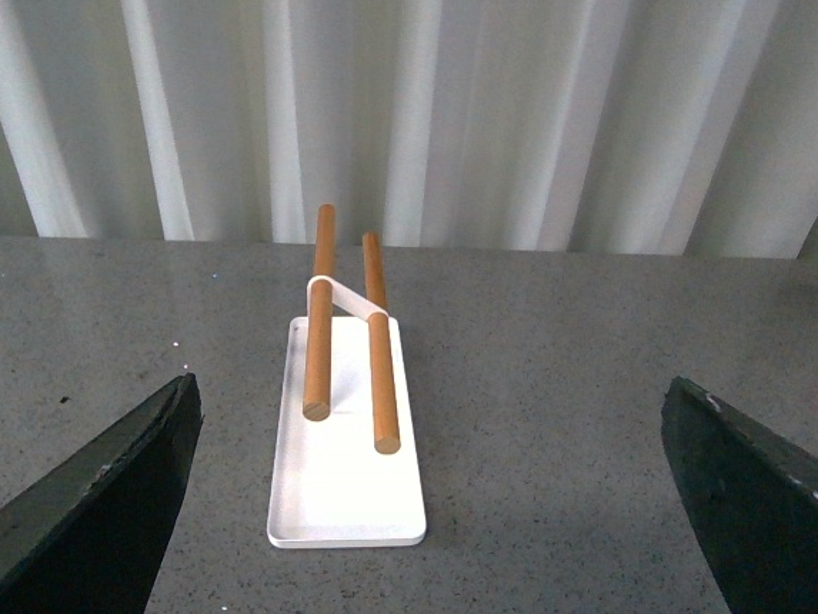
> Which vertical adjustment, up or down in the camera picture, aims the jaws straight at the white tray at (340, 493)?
down
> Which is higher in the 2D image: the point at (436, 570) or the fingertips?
the fingertips
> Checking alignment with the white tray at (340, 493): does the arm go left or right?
left
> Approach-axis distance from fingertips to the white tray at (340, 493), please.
about 19.7 centimeters
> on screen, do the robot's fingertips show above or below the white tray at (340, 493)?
above
